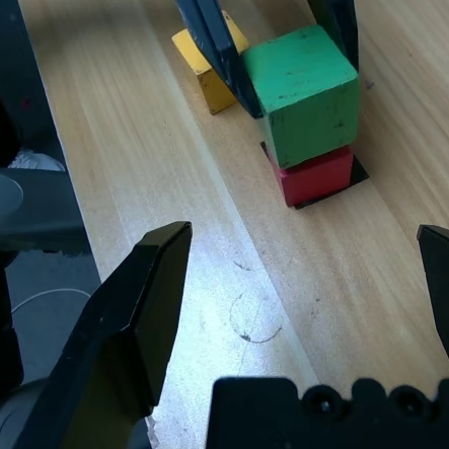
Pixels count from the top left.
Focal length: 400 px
width across the green block located at (307, 85)	4.3 cm
nearest to cam (the yellow block located at (219, 96)|the red block located at (322, 174))	The red block
direct distance the green block located at (307, 85)–the red block located at (322, 174)	6.2 cm
lens-to-green block located at (307, 85) distance	17.1 cm
